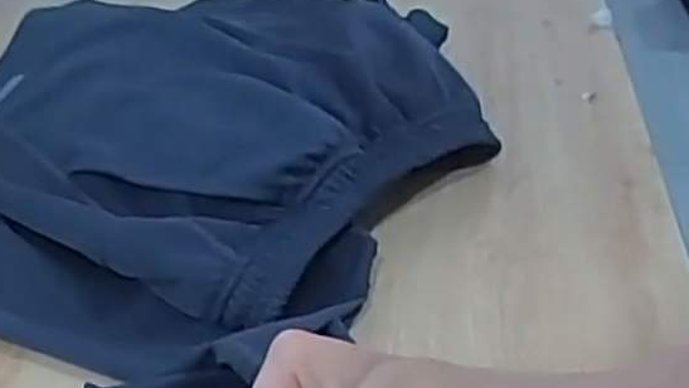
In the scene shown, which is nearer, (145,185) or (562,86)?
(145,185)

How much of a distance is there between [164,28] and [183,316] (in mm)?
287

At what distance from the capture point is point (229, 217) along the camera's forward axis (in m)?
0.532

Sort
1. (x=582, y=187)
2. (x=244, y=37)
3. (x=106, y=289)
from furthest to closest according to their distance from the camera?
(x=244, y=37) → (x=582, y=187) → (x=106, y=289)

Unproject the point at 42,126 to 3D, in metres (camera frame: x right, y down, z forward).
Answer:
(-0.202, -0.045, 0.589)

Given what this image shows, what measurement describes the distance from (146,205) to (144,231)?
0.023 metres

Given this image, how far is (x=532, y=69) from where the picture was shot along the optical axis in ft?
2.495

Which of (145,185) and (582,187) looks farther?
(582,187)

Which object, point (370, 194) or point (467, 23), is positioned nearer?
point (370, 194)

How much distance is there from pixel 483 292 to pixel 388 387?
33.2 centimetres

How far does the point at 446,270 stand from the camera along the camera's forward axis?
21.85 inches

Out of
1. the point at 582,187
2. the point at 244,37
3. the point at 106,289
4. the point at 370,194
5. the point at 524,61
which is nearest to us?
the point at 106,289

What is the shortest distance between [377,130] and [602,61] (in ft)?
0.876

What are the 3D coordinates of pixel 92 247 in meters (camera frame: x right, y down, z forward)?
(-0.146, 0.032, 0.517)

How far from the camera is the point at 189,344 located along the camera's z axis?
19.27 inches

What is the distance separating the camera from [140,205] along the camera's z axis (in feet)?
1.754

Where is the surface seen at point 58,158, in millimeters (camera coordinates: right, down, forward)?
(-184, -23, 567)

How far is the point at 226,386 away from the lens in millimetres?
457

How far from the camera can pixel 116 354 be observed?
1.571 ft

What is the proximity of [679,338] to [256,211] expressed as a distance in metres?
0.230

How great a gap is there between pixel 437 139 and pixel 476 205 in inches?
1.94

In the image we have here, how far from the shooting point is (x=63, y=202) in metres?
0.539

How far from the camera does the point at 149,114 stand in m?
0.584
